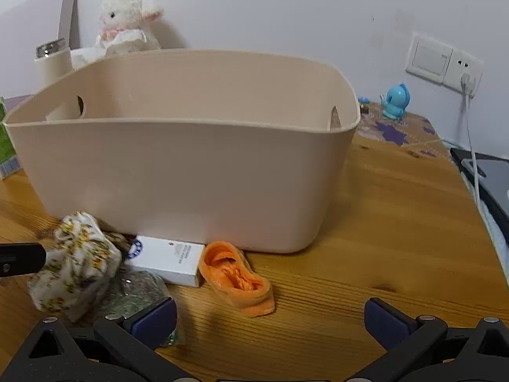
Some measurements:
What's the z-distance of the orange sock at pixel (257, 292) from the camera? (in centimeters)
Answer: About 18.0 cm
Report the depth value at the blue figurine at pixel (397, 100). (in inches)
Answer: About 18.4 in
